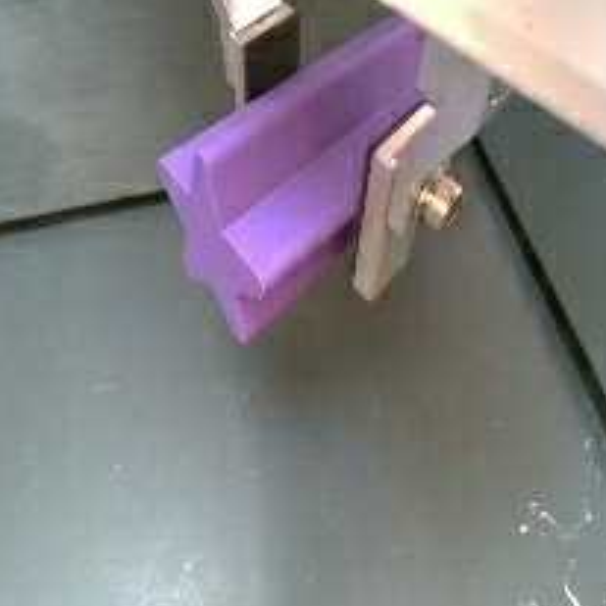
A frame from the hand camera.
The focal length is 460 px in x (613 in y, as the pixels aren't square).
Euclidean the surface at column 289, row 342–the surface at column 413, row 366	5.4 cm.
nearest to cam (the surface at column 48, row 589|the surface at column 289, row 342)	The surface at column 48, row 589.
distance camera to the surface at column 92, row 410	18.4 cm.
depth reading for the surface at column 580, row 586	16.8 cm.
